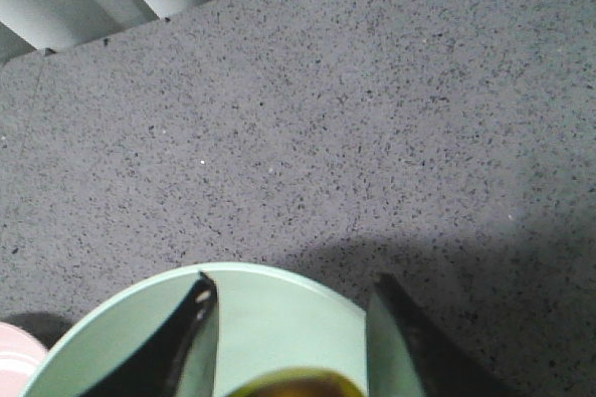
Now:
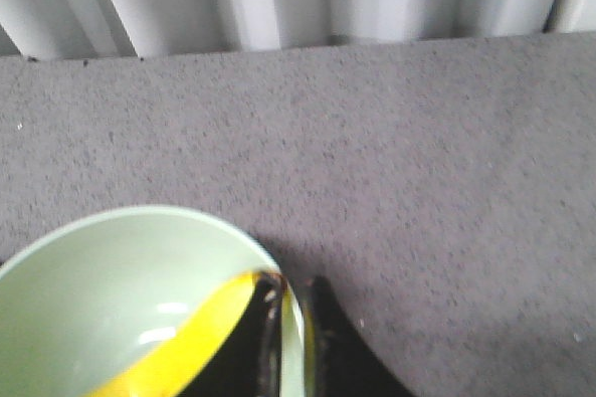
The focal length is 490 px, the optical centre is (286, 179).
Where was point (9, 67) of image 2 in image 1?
[28, 68]
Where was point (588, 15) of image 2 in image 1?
out of view
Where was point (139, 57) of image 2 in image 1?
[162, 18]
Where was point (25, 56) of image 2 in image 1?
[42, 50]
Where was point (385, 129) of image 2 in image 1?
[519, 38]
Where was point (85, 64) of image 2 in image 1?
[106, 43]
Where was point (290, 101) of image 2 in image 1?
[367, 28]
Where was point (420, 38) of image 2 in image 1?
out of view
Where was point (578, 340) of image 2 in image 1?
out of view
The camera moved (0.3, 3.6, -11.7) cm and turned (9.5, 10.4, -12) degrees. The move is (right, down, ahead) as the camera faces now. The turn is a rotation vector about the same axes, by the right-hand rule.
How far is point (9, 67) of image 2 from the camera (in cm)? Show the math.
In image 1: (28, 68)
Lens distortion: small
With the camera's turn undone = (28, 68) rotated by (-9.5, -10.4, 12) degrees = (-62, 78)
Shift in x = -62 - 9 = -71 px
Pixels from centre = -62 - 286 = -348 px
Depth = (focal length * move right - pixels from centre * move ahead) / shift = (490 * 0.3 - (-348) * (-11.7)) / (-71) = (147 - 4071.6) / (-71) = -3924.6 / (-71) = 55.3 cm
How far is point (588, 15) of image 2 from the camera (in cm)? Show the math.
In image 1: out of view, so can't triangulate
Depth ~ 46.5 cm
